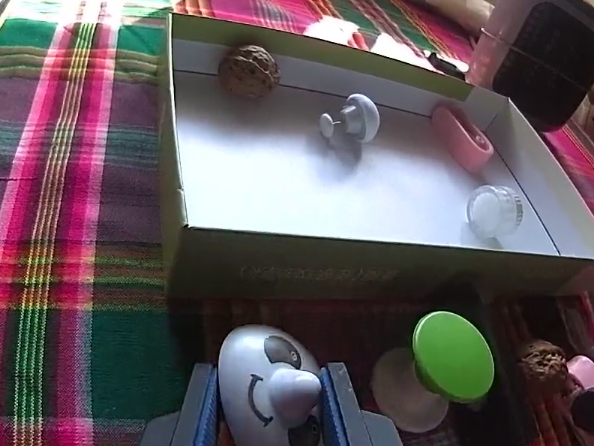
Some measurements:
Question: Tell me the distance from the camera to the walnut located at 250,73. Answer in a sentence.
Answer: In camera coordinates, the walnut located at 250,73 has a depth of 0.21 m.

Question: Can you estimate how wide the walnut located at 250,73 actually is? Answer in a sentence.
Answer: Side to side, the width of the walnut located at 250,73 is about 0.03 m.

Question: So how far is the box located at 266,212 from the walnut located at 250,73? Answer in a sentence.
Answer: The actual distance between the box located at 266,212 and the walnut located at 250,73 is close to 0.08 m.

